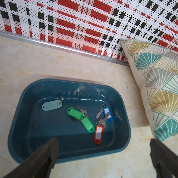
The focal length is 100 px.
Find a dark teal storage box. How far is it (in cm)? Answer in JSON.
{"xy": [54, 128], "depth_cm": 24.8}
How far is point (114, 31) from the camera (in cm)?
45.4
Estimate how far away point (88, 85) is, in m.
0.281
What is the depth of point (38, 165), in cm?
7.4
